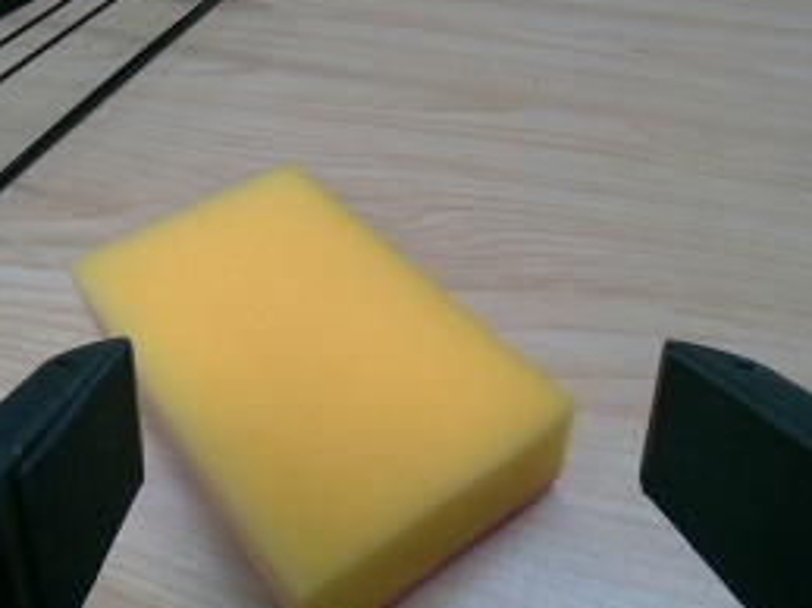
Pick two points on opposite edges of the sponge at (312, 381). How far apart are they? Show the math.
True span ≈ 6.7 cm
Edges: (191, 462), (442, 296)
Span in pixels = √((442 − 191)² + (462 − 296)²) = 301 px
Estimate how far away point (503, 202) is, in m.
0.23
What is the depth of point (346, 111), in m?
0.27
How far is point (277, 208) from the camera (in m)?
0.18
